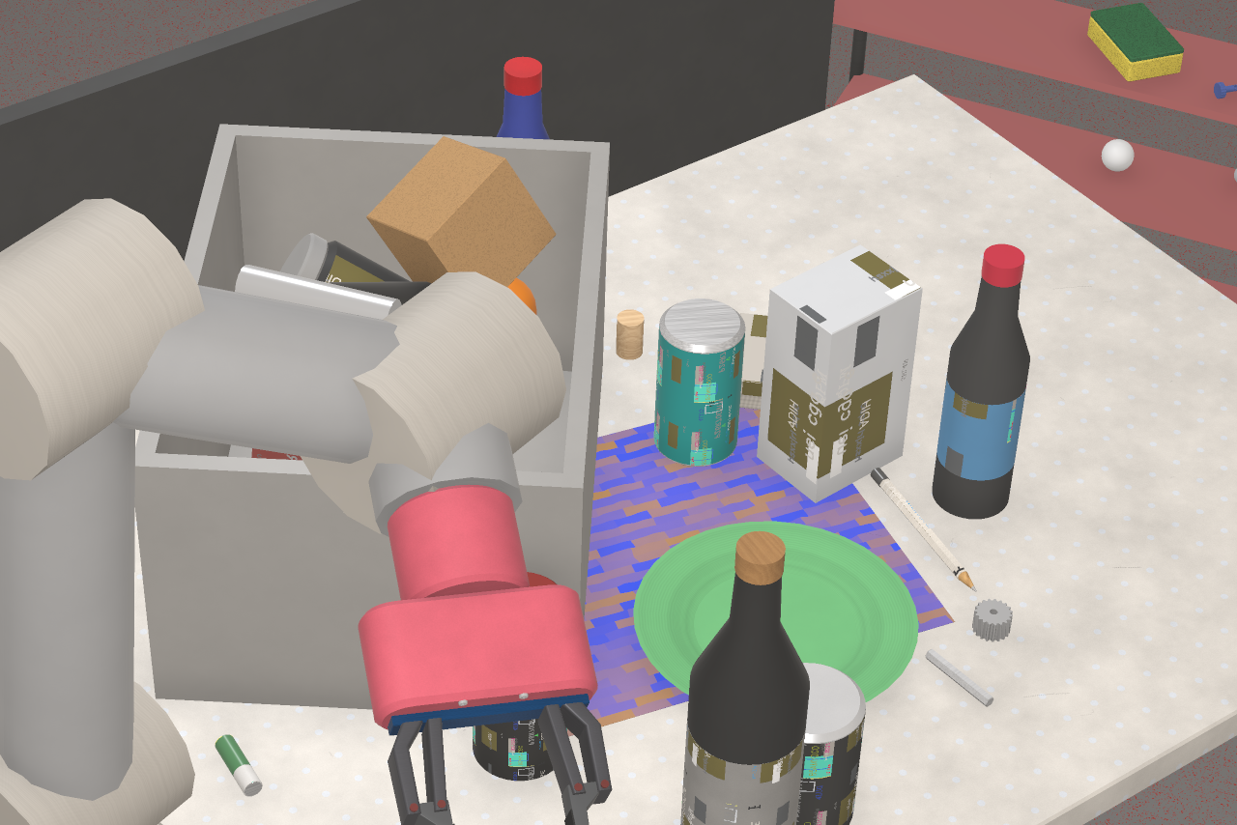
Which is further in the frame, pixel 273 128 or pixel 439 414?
pixel 273 128

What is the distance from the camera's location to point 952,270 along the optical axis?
246.4 centimetres

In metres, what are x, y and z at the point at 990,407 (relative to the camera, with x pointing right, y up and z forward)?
(0.277, 0.004, 2.149)

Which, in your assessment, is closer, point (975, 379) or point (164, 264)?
point (164, 264)

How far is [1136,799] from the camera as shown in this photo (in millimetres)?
3261

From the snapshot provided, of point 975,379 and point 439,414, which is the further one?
point 975,379

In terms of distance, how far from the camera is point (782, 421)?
87.40 inches

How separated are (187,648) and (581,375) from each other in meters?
0.336

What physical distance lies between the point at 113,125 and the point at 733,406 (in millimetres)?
554

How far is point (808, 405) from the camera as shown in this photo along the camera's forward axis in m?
2.183

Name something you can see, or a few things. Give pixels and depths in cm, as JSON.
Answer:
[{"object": "can", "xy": [699, 382], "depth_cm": 219.8}]

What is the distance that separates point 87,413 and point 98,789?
0.348 meters

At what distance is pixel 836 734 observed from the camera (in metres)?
1.894

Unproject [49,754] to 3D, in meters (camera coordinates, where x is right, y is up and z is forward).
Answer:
(-0.341, -0.206, 1.730)

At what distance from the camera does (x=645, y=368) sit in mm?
2351

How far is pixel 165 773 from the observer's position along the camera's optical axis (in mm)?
1808

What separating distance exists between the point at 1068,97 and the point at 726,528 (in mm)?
2318

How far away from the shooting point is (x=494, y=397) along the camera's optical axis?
1.623 meters
